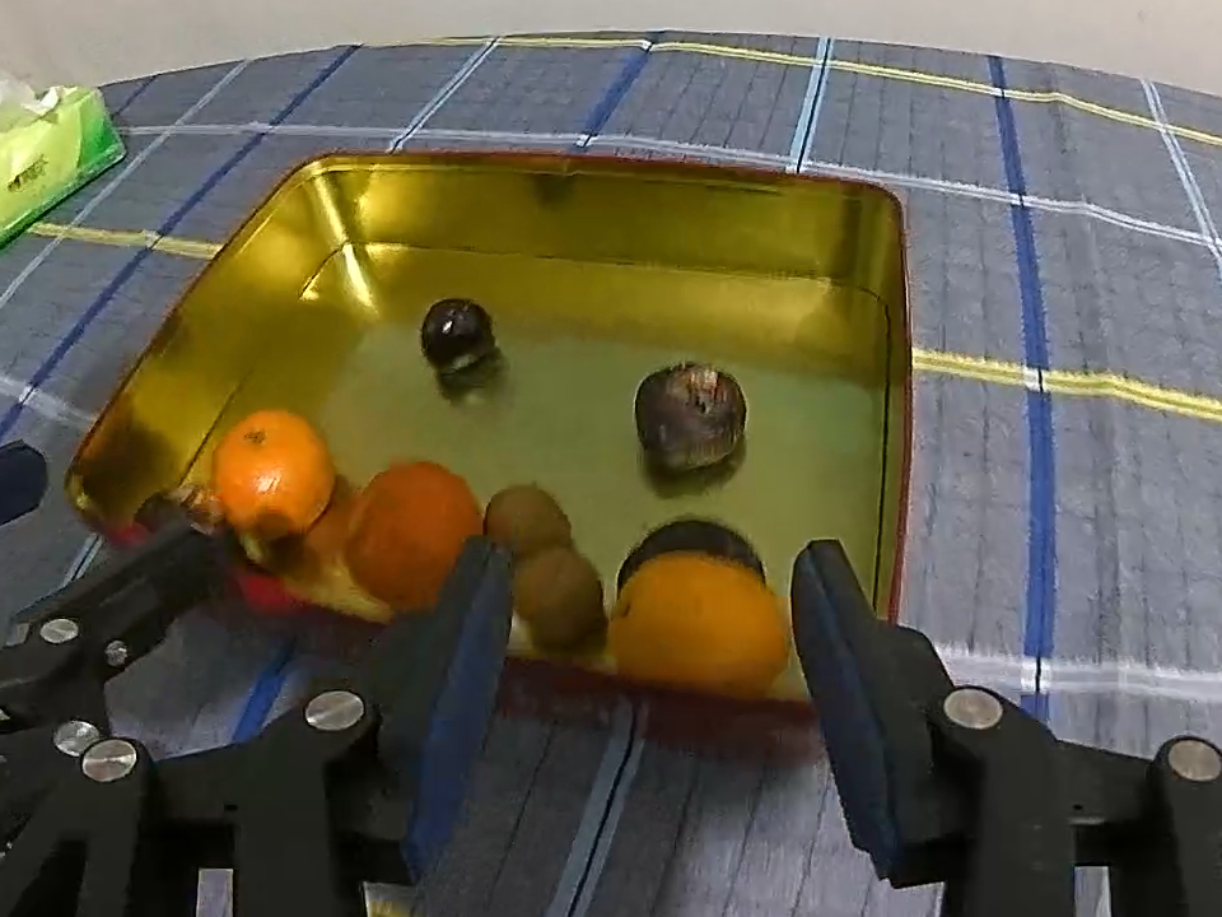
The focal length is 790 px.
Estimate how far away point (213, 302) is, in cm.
25.7
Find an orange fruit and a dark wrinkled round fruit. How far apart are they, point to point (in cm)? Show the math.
Orange fruit: pixel (416, 516), depth ≈ 19.4 cm
Dark wrinkled round fruit: pixel (686, 406), depth ≈ 23.3 cm
Difference across the image ≈ 7.6 cm
Depth difference = 23.3 - 19.4 = 3.9 cm
Total distance = sqrt(difference across the image^2 + depth difference^2) = sqrt(7.6^2 + 3.9^2) = 8.5 cm
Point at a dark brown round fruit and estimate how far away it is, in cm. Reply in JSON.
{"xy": [523, 516], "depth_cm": 20.7}
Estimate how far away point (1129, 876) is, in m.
0.056
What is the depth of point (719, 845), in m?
0.165
